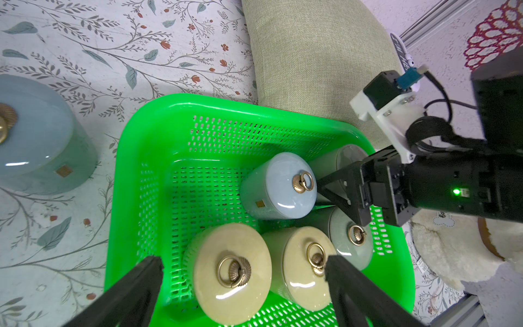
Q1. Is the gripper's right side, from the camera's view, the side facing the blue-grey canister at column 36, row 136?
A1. no

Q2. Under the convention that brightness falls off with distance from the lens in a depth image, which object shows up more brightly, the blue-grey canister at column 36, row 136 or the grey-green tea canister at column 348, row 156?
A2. the blue-grey canister

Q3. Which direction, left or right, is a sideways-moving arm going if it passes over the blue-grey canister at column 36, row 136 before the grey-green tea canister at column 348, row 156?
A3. right

